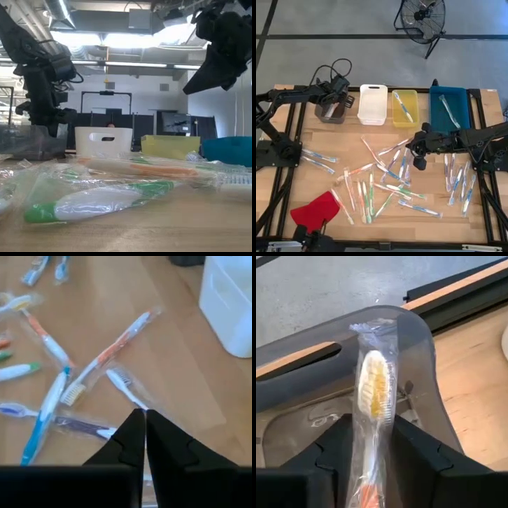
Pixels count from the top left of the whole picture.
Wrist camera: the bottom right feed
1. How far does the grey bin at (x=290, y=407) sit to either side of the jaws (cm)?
It comes to 5.7 centimeters left.
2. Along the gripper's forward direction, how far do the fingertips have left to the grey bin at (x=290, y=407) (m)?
About 0.068 meters along the axis.
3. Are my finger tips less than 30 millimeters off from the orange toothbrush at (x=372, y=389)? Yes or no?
yes
